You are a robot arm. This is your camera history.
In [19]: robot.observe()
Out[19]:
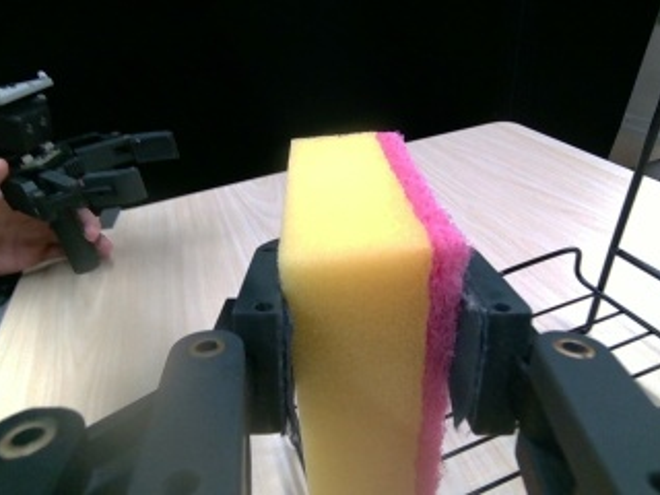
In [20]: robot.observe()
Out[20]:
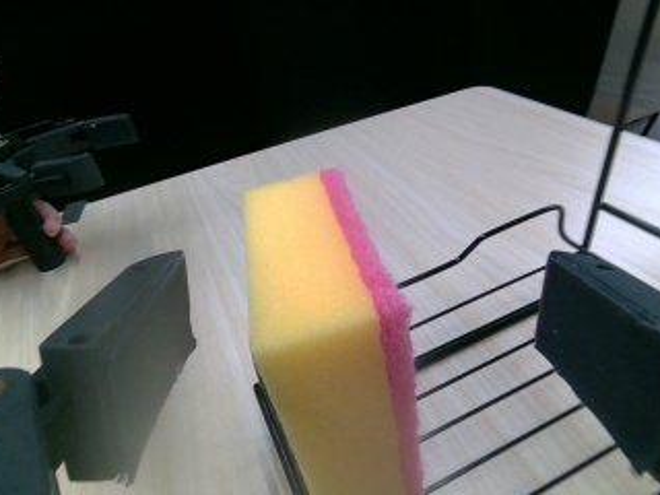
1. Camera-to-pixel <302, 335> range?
approx. 86 mm
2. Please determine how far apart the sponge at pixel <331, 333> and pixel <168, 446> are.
approx. 186 mm
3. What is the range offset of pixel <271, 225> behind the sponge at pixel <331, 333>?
approx. 32 mm
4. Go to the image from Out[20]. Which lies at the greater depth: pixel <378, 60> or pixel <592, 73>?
pixel <592, 73>
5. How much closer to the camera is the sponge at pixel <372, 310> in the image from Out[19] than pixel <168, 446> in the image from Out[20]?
161 mm
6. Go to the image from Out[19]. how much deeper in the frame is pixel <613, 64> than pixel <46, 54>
approx. 302 mm
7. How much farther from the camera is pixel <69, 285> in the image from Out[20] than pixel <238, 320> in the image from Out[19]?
286 mm
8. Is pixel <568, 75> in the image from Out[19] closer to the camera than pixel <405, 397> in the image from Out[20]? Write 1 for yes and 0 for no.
0
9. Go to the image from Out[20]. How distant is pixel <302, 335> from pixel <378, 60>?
approx. 970 mm
